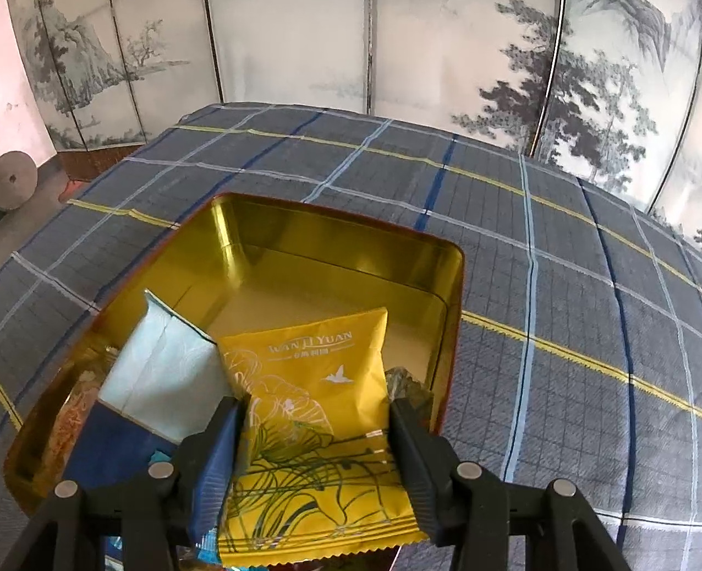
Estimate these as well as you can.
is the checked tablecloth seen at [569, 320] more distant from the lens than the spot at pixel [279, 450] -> Yes
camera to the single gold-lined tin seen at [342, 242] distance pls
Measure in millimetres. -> Around 224 mm
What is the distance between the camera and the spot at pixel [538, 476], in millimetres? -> Around 146 mm
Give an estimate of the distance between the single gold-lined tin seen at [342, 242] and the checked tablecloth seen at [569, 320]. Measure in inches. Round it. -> Around 7 in
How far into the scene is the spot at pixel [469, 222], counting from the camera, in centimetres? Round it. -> Around 30 cm
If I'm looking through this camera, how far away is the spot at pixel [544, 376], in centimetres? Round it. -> Around 19 cm
